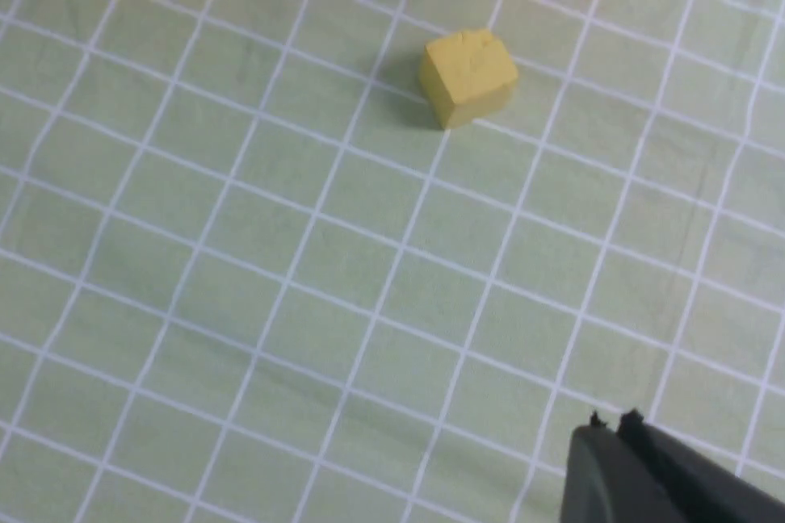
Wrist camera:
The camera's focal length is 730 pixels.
gripper aperture needed for the yellow cube? Use a full sentence.

In reality, the yellow cube is 1.8 inches wide.

Depth of the yellow cube from the viewer? Use a full sentence.

The camera depth at the yellow cube is 14.1 inches.

